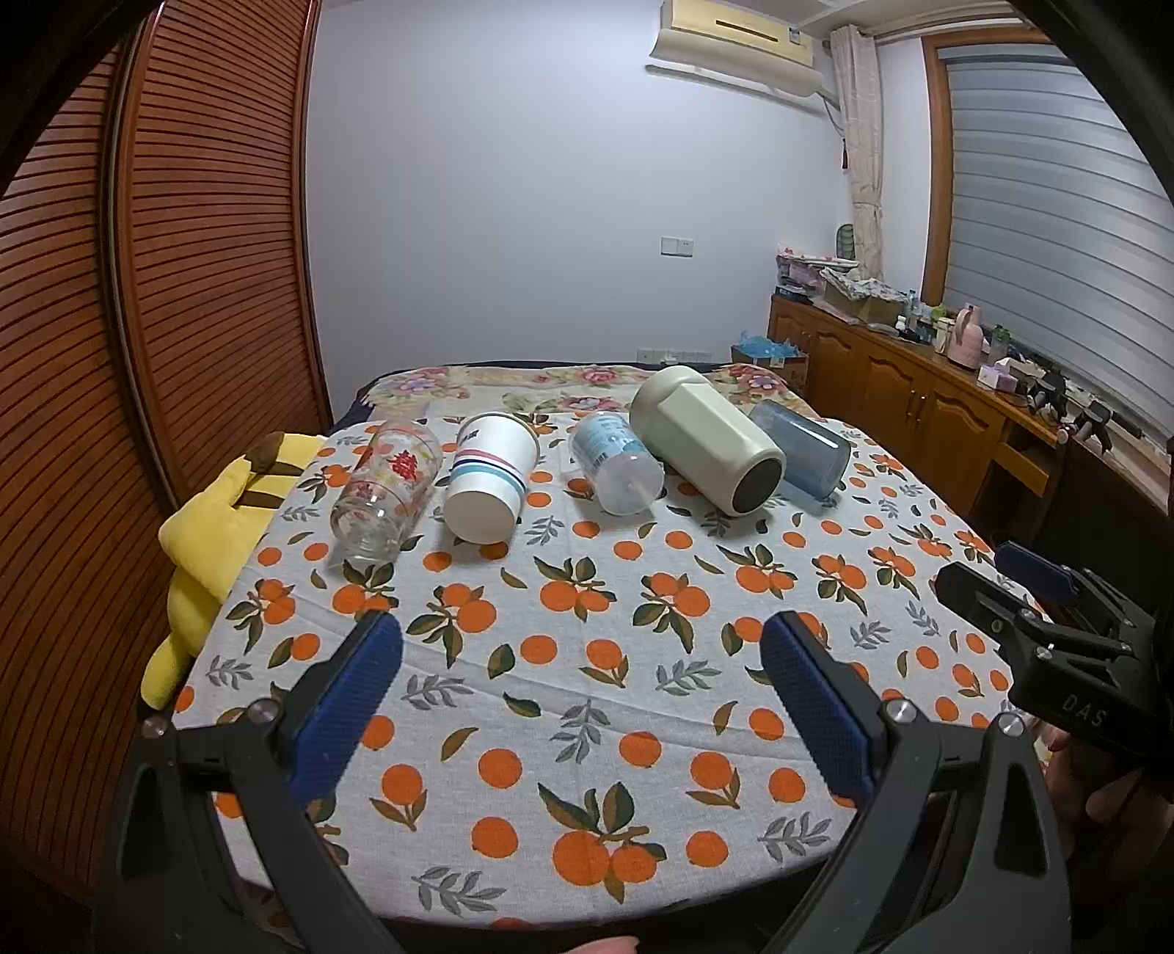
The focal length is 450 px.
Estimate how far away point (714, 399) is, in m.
0.38
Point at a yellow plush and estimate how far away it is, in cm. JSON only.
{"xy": [218, 528], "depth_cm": 39.9}
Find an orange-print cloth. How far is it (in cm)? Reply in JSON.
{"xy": [580, 743], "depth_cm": 19.4}
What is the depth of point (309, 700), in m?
0.07
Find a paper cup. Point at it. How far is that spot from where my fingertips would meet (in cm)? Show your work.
Where the fingertips would meet: pixel (582, 605), depth ≈ 13.1 cm
Paper cup: pixel (495, 459), depth ≈ 31.4 cm
Forward = object depth − fingertip depth = 31.4 − 13.1 = 18.3 cm
Right of the fingertips ≈ -6.2 cm
Down from the fingertips ≈ -5.5 cm
Distance = √(forward² + right² + down²) = √(18.3² + (-6.2)² + (-5.5)²) = 20.1 cm
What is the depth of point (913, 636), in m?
0.24
